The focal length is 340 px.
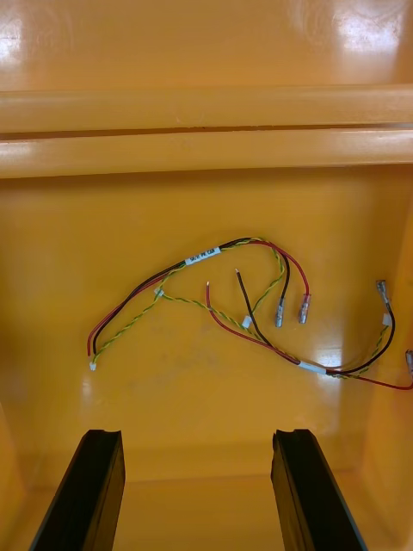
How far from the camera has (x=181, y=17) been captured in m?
0.177

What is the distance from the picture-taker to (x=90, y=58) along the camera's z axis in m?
0.182

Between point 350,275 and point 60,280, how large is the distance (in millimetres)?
199

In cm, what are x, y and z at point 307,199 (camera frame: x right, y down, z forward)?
(6.9, -4.8, 21.6)

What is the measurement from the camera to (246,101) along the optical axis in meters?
0.137

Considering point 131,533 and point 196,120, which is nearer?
point 196,120

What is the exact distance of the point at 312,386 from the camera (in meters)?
0.270

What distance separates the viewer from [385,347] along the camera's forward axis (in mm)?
256

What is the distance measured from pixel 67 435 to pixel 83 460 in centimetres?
21.7

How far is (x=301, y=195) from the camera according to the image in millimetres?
215

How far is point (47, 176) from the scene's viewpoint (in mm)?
146

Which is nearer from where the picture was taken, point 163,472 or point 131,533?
point 131,533

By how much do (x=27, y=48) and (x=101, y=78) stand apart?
0.041 m

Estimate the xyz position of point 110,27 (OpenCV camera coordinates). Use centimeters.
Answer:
(-4.7, -13.1, 17.8)

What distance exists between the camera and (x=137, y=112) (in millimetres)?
137

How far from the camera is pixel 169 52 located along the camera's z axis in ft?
0.600

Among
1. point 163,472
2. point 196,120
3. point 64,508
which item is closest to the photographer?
point 64,508

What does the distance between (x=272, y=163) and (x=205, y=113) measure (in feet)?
0.115

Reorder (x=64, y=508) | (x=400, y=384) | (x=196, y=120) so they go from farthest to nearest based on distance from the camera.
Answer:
(x=400, y=384) > (x=196, y=120) > (x=64, y=508)

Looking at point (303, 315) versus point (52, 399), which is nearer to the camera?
point (303, 315)

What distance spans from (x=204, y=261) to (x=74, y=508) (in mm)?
166

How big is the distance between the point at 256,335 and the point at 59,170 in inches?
6.67

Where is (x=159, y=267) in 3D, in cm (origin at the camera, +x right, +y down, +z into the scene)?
(-2.6, -0.5, 22.7)
